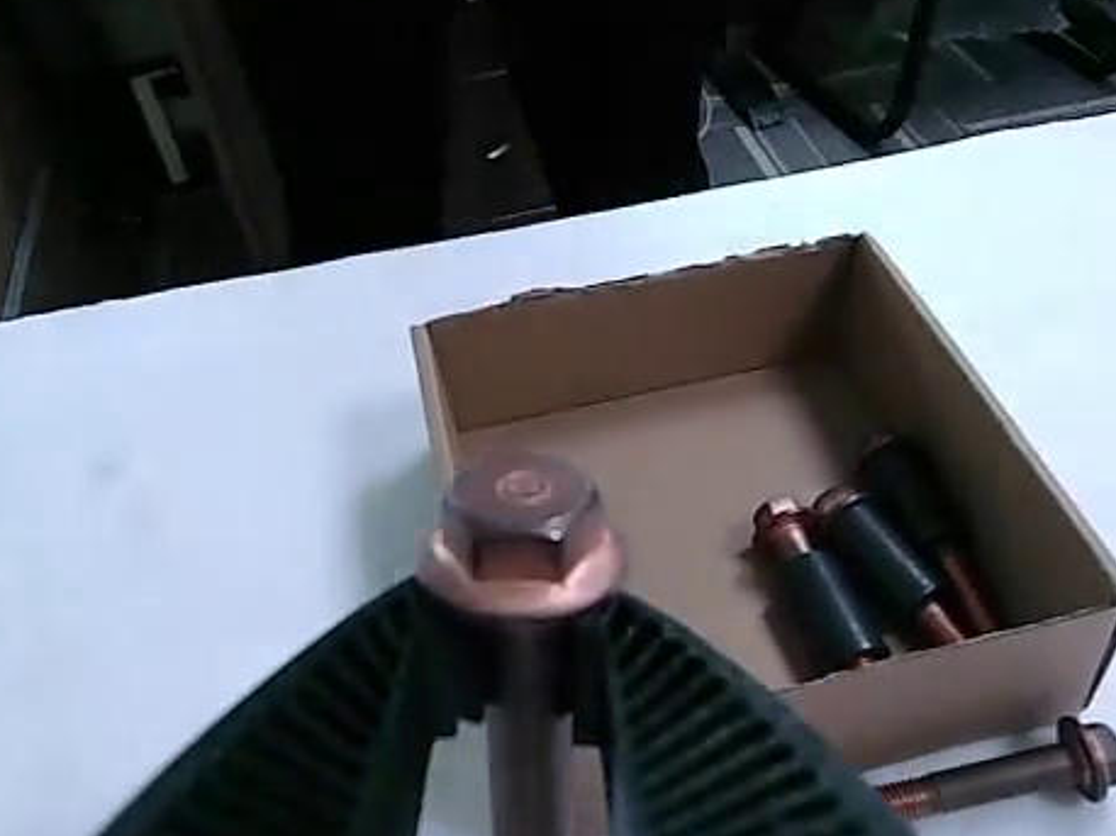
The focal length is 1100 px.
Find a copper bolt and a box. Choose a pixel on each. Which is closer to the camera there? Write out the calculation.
Copper bolt: at (1087, 764), depth ≈ 26.7 cm
Box: at (707, 388), depth ≈ 39.4 cm
Depths: 26.7 < 39.4
Closer: copper bolt
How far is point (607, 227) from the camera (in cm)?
47.9
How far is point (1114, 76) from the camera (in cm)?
177.6
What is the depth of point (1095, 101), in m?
1.72
